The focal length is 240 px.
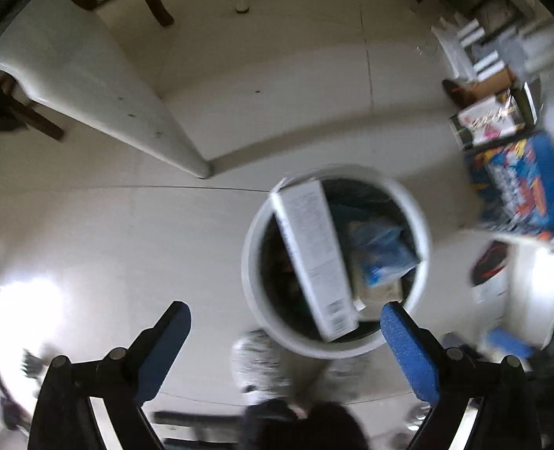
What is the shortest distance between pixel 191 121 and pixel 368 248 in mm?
487

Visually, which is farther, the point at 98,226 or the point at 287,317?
the point at 98,226

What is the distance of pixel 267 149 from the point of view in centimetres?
52.6

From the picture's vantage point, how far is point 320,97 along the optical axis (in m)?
0.531

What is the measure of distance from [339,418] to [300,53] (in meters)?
0.899

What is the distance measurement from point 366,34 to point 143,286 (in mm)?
967

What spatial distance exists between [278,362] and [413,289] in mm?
332

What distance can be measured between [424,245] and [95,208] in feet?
2.383

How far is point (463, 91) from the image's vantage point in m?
0.514

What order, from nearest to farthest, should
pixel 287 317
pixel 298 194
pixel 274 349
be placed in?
pixel 298 194, pixel 287 317, pixel 274 349

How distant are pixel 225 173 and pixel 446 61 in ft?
2.854

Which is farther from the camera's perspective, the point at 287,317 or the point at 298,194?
the point at 287,317

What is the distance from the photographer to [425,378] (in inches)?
2.31

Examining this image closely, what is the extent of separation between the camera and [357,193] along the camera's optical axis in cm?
31.4

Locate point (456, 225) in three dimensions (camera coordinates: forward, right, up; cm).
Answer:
(54.5, 51.1, 0.3)

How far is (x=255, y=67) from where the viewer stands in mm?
527

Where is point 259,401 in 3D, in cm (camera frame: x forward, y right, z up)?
(41.6, -4.1, -38.3)

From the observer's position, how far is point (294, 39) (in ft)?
1.741

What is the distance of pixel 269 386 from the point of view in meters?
0.424

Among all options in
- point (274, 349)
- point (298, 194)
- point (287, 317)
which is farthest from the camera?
point (274, 349)

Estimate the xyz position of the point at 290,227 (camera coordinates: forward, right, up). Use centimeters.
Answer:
(23.8, 1.3, -0.2)

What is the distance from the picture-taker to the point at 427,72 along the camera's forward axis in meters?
0.542
